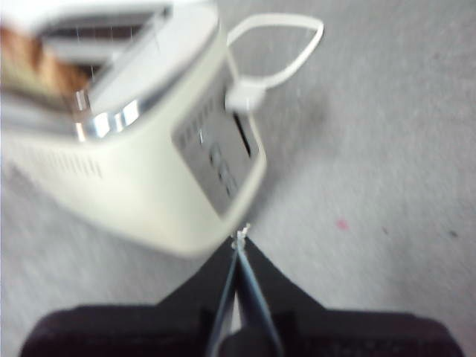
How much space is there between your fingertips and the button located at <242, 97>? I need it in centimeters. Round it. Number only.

15

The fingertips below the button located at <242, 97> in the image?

yes

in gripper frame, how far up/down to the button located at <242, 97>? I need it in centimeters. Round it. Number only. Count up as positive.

4

